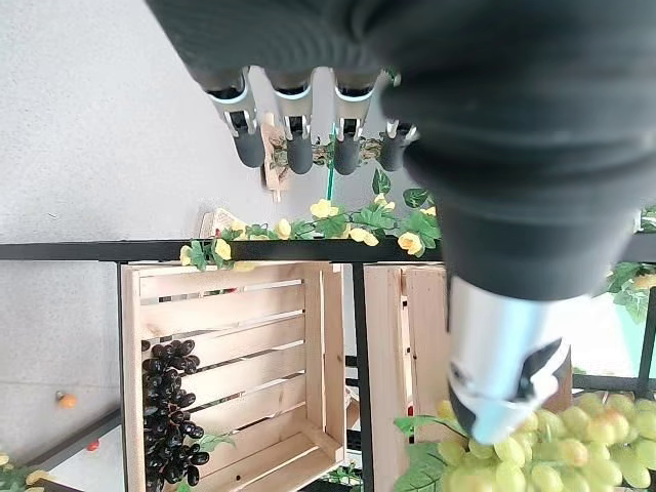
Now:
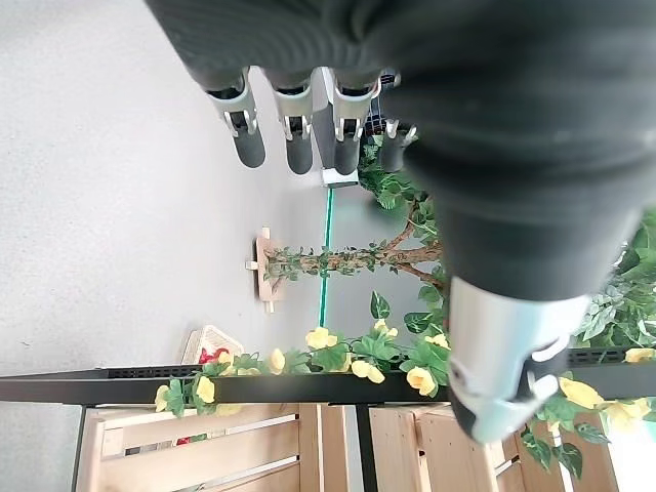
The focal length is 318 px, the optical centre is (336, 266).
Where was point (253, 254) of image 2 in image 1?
hidden
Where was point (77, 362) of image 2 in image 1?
[103, 234]
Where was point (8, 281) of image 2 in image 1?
[23, 153]
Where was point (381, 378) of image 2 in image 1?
[376, 242]
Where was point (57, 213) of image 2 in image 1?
[56, 82]
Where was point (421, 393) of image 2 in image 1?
[409, 252]
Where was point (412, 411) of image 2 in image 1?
[400, 267]
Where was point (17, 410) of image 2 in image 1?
[58, 272]
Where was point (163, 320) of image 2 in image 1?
[176, 201]
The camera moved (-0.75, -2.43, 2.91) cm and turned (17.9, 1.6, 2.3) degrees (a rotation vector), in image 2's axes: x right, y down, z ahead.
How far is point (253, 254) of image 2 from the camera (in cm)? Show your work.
Match in image 1: hidden, so can't triangulate
Depth by eye ≈ 119.0 cm
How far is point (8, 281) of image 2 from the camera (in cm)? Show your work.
Match in image 1: (23, 153)
Lens distortion: small
With the camera's turn undone = (23, 153) rotated by (-17.9, -1.6, -2.3) degrees = (20, 267)
Shift in y = 267 − 281 = -14 px
Pixels from centre = 267 − 266 = 1 px
Depth = (focal length × move down − pixels from centre × move ahead) / shift = (318 × (-2.43) − 1 × 2.91) / (-14) = (-772.74 − 2.91) / (-14) = -775.65 / (-14) = 55.4 cm
